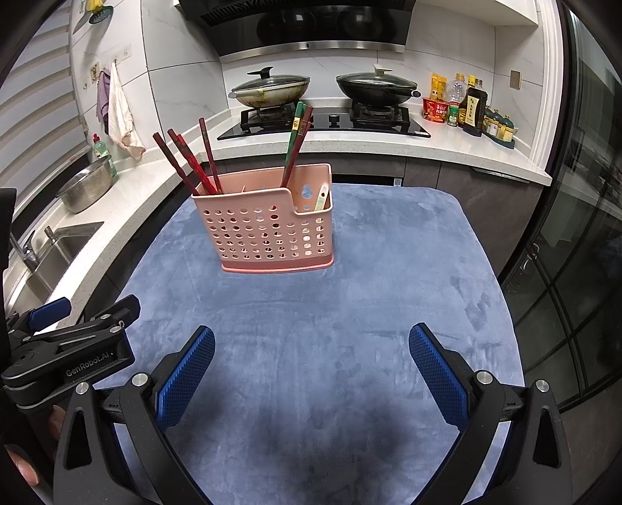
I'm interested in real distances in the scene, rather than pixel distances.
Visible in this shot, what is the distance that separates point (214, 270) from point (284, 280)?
0.129 meters

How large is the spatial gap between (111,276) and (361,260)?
0.535 m

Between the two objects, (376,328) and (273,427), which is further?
(376,328)

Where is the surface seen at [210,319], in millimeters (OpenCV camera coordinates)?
(-150, 86, 325)

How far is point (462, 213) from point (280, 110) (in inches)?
31.60

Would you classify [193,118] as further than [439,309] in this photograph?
Yes

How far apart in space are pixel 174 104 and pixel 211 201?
756mm

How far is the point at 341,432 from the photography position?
21.5cm

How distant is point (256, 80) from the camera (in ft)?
2.416

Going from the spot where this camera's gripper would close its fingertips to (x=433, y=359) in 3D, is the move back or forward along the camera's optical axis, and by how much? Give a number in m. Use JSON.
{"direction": "back", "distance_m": 0.046}

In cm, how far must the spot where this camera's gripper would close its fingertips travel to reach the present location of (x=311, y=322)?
19.2

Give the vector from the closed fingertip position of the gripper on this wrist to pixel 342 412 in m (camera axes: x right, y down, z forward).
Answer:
(0.032, 0.133, 0.102)

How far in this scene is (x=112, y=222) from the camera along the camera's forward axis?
0.441 m

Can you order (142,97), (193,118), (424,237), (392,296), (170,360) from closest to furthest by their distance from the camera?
(170,360), (392,296), (424,237), (142,97), (193,118)

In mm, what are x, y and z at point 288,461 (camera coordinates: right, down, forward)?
(-26, 217, 193)

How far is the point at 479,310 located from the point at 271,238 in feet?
1.082

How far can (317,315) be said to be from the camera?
1.057ft

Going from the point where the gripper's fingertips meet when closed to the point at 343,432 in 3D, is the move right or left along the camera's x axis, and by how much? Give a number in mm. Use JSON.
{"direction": "right", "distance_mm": 32}

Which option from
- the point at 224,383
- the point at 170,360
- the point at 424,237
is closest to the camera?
the point at 170,360

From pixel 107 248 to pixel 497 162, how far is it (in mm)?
1116

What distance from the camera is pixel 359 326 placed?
305mm

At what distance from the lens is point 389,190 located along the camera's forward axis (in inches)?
20.72

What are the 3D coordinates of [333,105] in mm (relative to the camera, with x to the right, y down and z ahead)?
(105, -781, 1020)

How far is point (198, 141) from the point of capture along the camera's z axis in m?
0.799

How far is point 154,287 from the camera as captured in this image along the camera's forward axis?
37.3cm

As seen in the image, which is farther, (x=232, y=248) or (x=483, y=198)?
(x=483, y=198)

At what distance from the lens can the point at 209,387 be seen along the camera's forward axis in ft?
0.838
